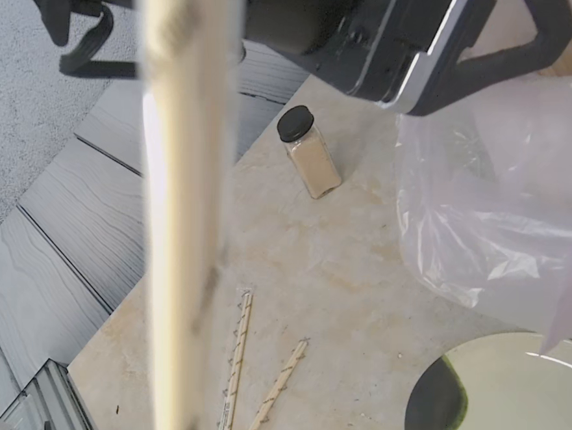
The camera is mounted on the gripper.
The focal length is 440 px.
Need to know the nearer one: pixel (453, 242) or the jar at (310, 155). Tell me briefly.
Pixel (453, 242) is closer to the camera.
How far off is pixel (378, 6) from whoever took this picture (mm)? A rough figure will do. Tell me briefly.
I'd estimate 167 millimetres.
Looking at this photo, what's the depth of pixel (440, 215) (mm)? A rough figure will do. Tell me briefly.
Looks like 255 millimetres.
Tell me how far into the scene pixel (515, 277) sits, measured from the camera. Answer in mm. A rough figure will do. Tell me briefly.
Around 235 millimetres.
Along the viewing direction, how far away is pixel (52, 275) (mm)? A rough figure will do. Tell me briefly.
About 622 millimetres from the camera.
